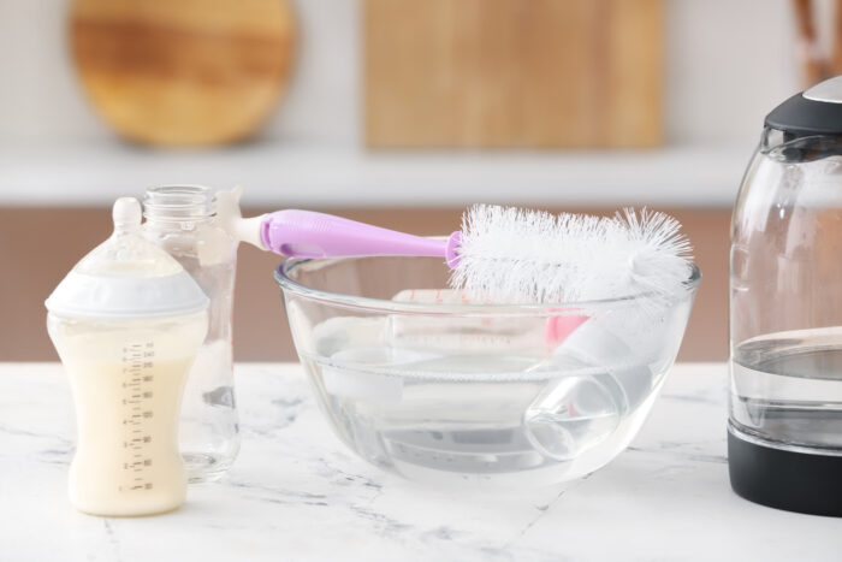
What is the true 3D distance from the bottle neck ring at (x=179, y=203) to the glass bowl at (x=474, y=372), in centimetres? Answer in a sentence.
It comes to 19.5 centimeters.
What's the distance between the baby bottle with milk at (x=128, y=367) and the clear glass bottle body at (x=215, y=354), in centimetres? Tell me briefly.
About 9.5 centimeters, straight-line.
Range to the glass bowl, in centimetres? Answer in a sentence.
I'd say 106.3 centimeters.
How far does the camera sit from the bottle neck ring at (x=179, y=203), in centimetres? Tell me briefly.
Roughly 109.0 centimeters from the viewpoint.
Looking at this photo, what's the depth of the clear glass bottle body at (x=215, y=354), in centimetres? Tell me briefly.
Depth: 111.0 centimeters.
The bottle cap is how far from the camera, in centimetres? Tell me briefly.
102.5 centimeters.
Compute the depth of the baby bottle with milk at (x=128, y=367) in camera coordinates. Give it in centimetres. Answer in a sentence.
The baby bottle with milk at (x=128, y=367) sits about 102.3 centimeters away.
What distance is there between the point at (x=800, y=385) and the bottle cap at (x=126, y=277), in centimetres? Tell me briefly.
Looks like 37.5 centimeters.
